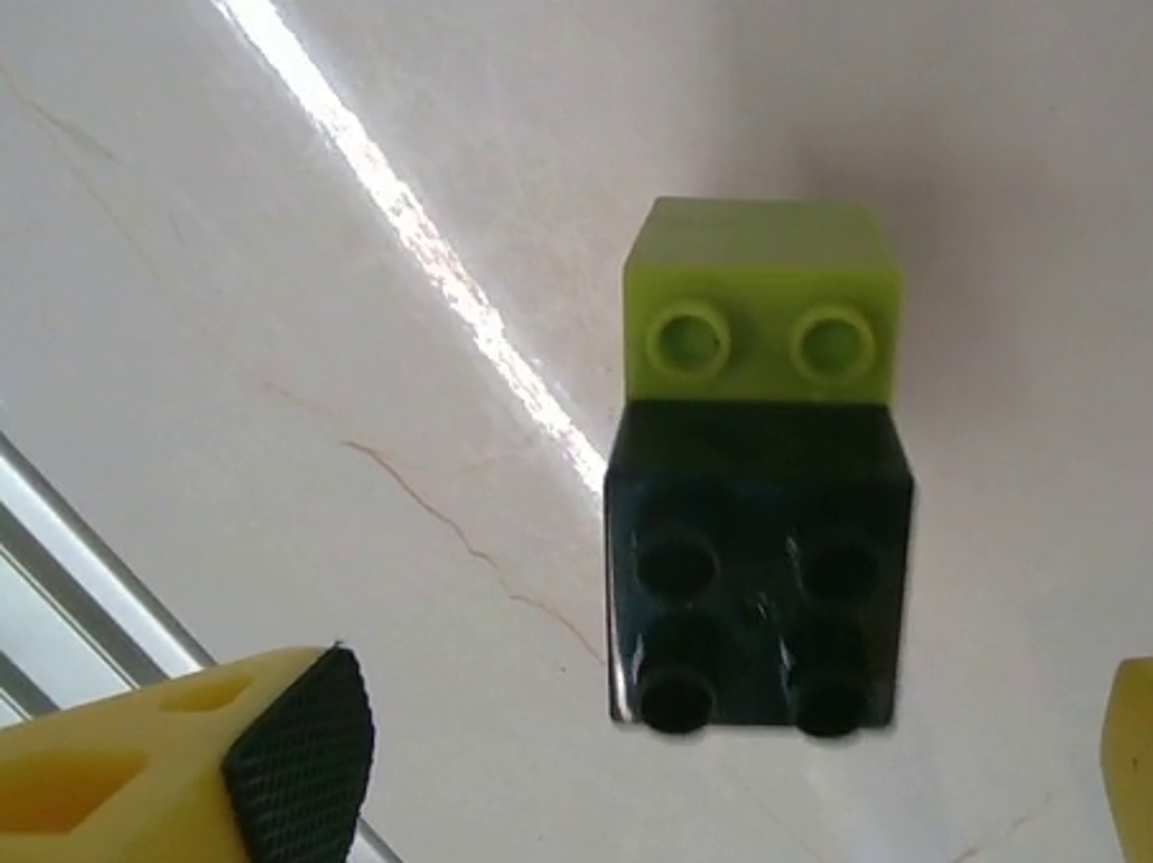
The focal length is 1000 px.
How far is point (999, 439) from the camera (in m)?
0.202
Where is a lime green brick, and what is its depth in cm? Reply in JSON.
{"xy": [754, 301], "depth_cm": 11.3}
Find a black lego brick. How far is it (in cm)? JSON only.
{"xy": [754, 515], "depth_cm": 9.9}
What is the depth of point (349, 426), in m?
0.208
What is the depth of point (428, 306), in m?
0.198
